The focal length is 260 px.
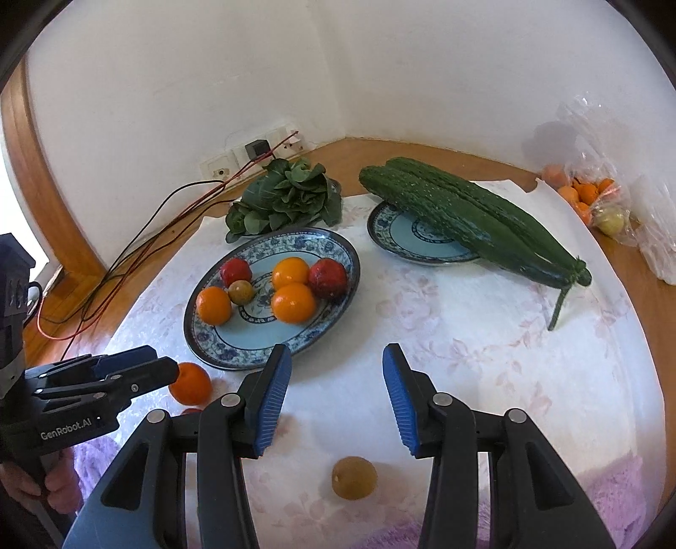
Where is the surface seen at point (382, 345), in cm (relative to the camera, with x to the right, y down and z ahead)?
(3.1, 4.4, 17.9)

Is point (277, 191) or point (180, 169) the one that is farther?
point (180, 169)

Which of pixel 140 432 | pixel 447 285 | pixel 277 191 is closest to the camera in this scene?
pixel 140 432

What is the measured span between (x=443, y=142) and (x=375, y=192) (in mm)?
309

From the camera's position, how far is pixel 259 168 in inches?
23.34

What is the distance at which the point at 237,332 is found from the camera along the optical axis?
0.214 m

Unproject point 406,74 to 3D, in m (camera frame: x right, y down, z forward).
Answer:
(0.146, -0.446, 0.409)

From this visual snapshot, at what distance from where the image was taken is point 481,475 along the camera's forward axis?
0.098 metres

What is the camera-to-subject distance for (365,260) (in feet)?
0.814

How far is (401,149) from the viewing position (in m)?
0.508

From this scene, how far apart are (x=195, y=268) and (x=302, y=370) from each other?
24.2 cm

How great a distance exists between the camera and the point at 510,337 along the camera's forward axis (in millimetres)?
154

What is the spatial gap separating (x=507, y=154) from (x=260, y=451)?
531 millimetres

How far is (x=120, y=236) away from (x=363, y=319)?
1.978 feet

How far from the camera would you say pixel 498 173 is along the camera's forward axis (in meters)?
0.351

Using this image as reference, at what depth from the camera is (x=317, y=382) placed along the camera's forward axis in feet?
0.556

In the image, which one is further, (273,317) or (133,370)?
(273,317)

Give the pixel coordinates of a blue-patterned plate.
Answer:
(254,338)
